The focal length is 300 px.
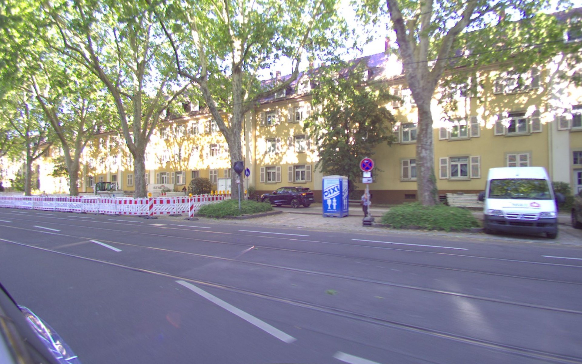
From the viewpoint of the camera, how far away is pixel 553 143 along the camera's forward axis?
1971 centimetres

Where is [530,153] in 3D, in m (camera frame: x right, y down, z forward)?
(16.44, -1.78, 20.37)

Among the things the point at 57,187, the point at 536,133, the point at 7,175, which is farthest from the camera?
the point at 7,175

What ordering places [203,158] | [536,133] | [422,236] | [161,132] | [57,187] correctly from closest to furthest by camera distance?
[422,236] < [536,133] < [203,158] < [161,132] < [57,187]

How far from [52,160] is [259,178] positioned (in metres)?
47.8

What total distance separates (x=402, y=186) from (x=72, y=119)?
38662 mm

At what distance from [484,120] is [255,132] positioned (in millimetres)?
20707

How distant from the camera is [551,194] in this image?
965 cm

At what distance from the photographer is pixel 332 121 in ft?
75.3

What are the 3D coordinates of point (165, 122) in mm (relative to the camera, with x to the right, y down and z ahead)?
(-15450, -7317, 38778)

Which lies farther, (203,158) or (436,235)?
(203,158)

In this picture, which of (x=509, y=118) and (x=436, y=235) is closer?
(x=436, y=235)

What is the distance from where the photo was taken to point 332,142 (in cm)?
2478

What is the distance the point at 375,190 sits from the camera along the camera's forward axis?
84.3 feet

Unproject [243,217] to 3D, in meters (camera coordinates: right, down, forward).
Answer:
(-2.30, 1.90, 16.17)

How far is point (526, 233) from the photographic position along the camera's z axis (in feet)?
33.3

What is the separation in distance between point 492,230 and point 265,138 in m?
24.2

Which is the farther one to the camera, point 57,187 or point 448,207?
point 57,187

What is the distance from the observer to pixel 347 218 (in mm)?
16113

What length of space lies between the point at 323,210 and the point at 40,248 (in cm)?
1500

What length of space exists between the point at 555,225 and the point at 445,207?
140 inches

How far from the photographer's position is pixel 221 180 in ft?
98.3

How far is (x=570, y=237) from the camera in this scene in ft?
31.2
